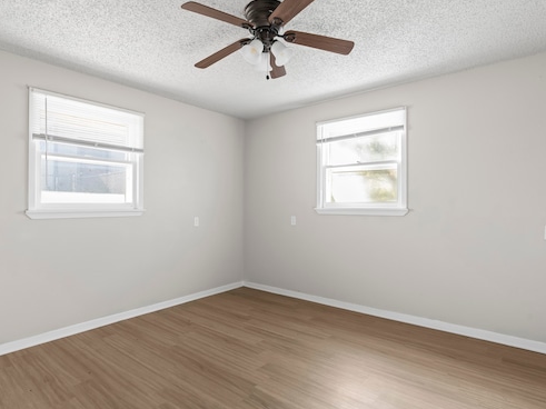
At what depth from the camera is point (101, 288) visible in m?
3.37

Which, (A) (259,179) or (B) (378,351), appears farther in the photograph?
(A) (259,179)

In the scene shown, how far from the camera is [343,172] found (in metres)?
4.12

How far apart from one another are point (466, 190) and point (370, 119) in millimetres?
1298

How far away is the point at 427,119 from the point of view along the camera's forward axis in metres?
3.45

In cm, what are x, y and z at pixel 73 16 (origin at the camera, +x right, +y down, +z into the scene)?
(-140, -132, 224)

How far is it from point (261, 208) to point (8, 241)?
2998mm

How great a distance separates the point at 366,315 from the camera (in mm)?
3781

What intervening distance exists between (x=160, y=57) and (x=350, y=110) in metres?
2.23

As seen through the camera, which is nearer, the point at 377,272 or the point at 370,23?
the point at 370,23

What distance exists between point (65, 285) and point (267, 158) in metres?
2.95

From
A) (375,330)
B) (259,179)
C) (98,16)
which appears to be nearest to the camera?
(98,16)

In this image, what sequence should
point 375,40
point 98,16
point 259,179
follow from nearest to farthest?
point 98,16
point 375,40
point 259,179

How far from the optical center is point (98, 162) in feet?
11.1

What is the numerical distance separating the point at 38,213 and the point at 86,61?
1.47 m

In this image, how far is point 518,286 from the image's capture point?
9.77 feet

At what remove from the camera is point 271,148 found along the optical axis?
15.5ft

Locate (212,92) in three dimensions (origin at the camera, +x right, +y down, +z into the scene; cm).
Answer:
(-71, -132, 382)

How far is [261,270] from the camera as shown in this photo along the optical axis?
15.9 ft

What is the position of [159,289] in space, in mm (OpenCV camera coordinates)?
(-1378, 1030, 3902)

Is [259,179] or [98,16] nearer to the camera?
[98,16]

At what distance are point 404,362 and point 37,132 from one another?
3753 millimetres

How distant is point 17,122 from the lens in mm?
2793
